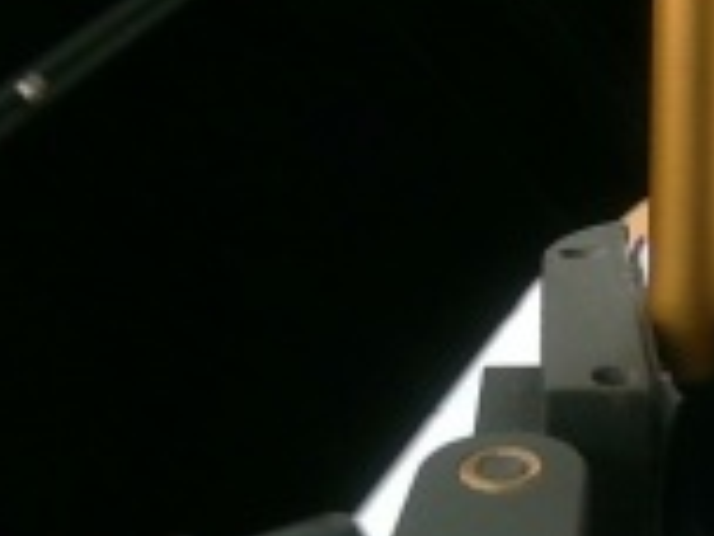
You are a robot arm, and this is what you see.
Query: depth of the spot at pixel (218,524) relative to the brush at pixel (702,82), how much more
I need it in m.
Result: 1.13
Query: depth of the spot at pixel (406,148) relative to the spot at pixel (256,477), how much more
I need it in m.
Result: 0.19
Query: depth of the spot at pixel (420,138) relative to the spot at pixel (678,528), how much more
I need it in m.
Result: 1.36
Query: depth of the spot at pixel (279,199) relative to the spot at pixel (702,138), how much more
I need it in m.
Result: 1.25
